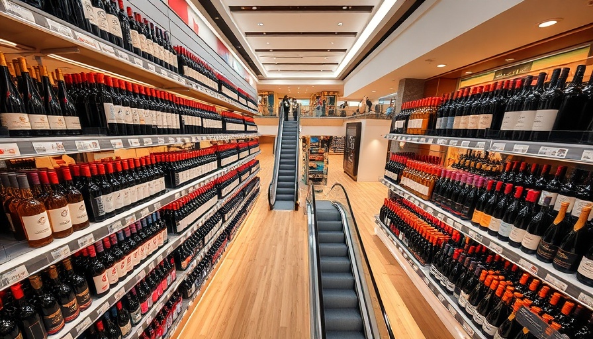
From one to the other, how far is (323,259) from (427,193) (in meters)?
1.85

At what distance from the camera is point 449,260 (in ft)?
7.00

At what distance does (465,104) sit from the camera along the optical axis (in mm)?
2098

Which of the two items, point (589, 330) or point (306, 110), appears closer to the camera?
point (589, 330)

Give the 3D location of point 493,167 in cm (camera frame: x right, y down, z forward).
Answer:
(219, -2, 232)

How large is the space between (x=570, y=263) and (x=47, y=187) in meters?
2.83

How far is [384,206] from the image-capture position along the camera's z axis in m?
3.73

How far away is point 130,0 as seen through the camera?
7.22 ft

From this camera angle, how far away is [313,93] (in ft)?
62.2

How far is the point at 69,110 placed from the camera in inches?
47.1

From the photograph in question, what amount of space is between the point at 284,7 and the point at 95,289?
22.5 ft

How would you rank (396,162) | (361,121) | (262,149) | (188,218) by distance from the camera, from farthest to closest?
(262,149) > (361,121) > (396,162) > (188,218)

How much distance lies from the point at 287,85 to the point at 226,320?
13.7 m

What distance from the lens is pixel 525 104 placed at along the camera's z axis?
1478 mm

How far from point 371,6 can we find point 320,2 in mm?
1342

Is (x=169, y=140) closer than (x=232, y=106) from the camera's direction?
Yes

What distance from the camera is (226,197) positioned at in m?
3.58

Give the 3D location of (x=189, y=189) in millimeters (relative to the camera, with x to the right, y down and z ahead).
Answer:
(-1139, 215, 2227)

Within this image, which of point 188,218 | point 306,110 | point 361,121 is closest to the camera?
point 188,218

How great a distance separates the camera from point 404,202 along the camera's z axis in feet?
11.9

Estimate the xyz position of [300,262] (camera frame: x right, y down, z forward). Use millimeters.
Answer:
(73, 1583, 3557)

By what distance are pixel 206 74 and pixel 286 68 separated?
1044 centimetres

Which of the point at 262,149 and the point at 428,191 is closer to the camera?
the point at 428,191
